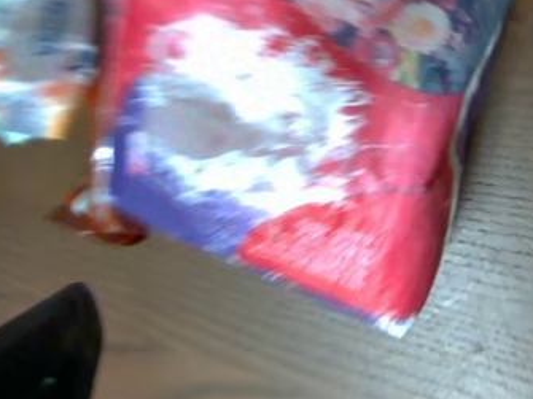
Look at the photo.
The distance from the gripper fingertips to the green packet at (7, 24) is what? about 0.153 m
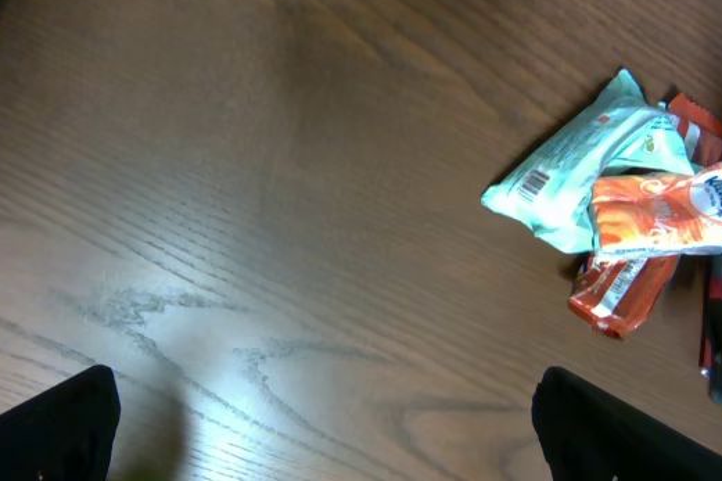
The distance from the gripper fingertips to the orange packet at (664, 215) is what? about 0.265 m
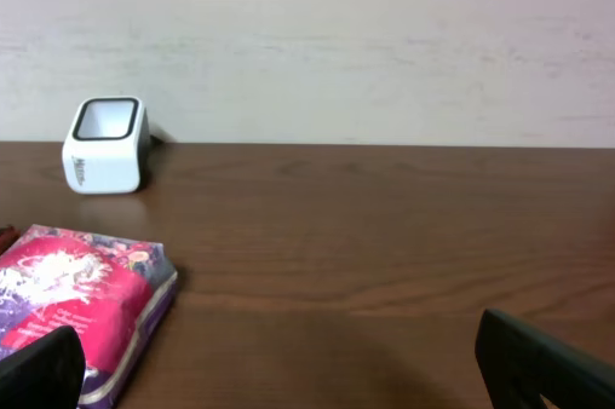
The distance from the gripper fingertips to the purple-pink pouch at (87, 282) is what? about 0.206 m
